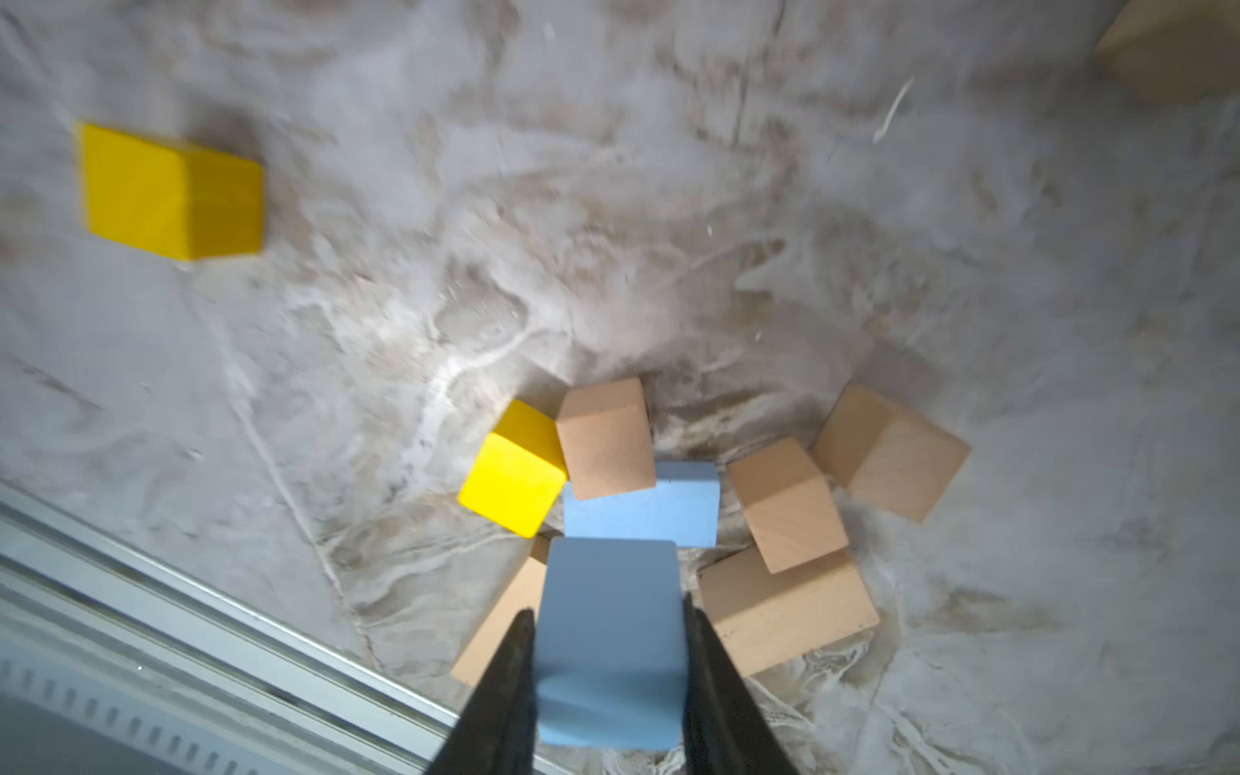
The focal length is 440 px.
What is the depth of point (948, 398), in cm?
16.6
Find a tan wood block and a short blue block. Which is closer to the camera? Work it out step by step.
Tan wood block: pixel (794, 520), depth ~ 15.0 cm
Short blue block: pixel (609, 639), depth ~ 8.2 cm
Depths: 8.2 < 15.0
Closer to the camera: short blue block
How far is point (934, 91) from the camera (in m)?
0.136
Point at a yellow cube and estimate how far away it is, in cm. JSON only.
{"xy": [174, 197], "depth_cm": 12.5}
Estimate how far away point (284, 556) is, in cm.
20.0
